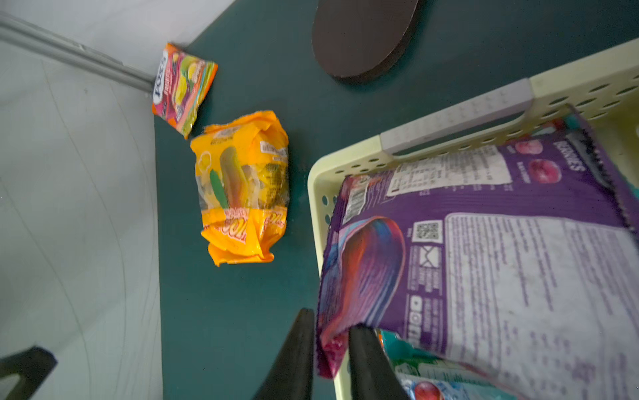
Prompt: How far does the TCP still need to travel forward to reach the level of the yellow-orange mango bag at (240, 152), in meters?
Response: 0.194 m

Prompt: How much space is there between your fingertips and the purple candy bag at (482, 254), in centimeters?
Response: 7.1 cm

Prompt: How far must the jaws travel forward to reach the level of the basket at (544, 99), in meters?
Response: 0.061 m

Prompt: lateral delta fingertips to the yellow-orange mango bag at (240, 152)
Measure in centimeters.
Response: Left 10.4 cm

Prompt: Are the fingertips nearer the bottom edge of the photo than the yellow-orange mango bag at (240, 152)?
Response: Yes

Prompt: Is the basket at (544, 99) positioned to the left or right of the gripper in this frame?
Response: Right

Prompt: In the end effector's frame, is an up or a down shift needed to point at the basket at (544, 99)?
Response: Up

